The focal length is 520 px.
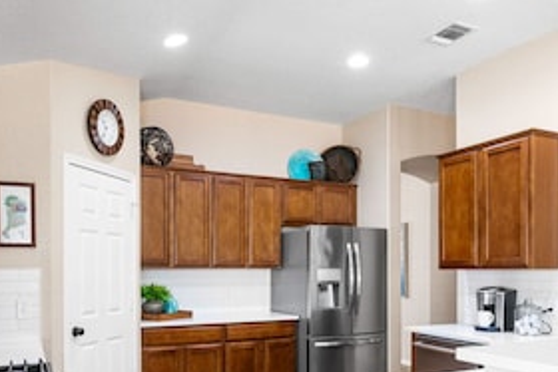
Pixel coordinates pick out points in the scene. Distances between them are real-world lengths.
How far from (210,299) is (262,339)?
749 millimetres

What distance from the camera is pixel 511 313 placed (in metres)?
3.65

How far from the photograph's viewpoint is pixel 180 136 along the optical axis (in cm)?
512

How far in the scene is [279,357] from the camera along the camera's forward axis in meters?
4.58

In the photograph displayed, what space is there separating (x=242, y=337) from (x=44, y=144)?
2.23m

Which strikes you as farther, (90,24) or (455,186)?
(455,186)

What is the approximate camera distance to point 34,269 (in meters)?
3.28

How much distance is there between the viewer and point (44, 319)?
10.6 ft

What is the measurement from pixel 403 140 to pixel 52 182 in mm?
3302

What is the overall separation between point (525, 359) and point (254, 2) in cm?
263

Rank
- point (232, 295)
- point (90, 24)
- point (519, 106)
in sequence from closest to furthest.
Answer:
1. point (90, 24)
2. point (519, 106)
3. point (232, 295)

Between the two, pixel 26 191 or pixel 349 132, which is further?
pixel 349 132

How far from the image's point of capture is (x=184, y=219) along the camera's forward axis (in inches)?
181

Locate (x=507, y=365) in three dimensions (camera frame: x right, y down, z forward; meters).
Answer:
(0.54, 0.43, 1.19)

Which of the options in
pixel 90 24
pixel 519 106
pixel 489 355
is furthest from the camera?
pixel 519 106

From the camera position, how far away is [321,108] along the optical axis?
532 cm

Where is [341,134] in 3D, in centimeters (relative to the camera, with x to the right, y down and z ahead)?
(69, -52, 593)

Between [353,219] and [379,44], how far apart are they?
2.16 meters

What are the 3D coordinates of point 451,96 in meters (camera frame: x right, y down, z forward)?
(1.55, -0.76, 4.90)

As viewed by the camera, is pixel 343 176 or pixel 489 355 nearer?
pixel 489 355

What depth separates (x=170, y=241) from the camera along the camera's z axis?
4.51 meters

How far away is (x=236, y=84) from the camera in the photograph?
4641mm

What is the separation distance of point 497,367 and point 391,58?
315 cm
